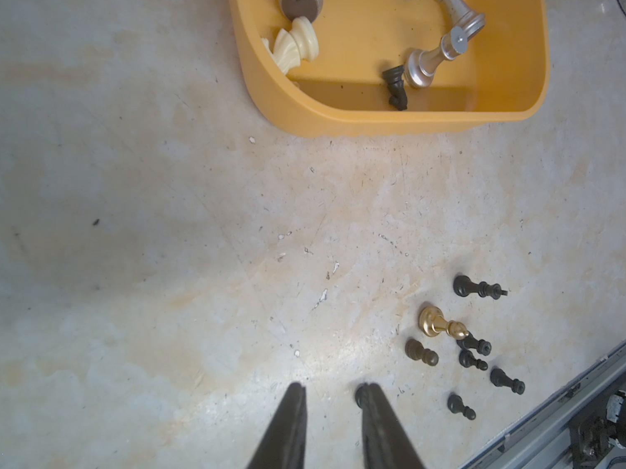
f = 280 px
lateral correction for the small black pawn at x=456, y=405: 12.2 centimetres right
move to the yellow box at x=370, y=25 in tool frame: 3.8 centimetres right, 12.5 centimetres up, 20.8 centimetres forward
vertical error from the gripper axis to the small black pawn at x=456, y=405, wrist view: 16.2 centimetres down
the gold pawn at x=434, y=324 left/right from fingers: 9.4 centimetres right
the small black pawn at x=456, y=405 depth: 25.7 centimetres
the gold pawn at x=434, y=324 distance from lens: 23.8 centimetres
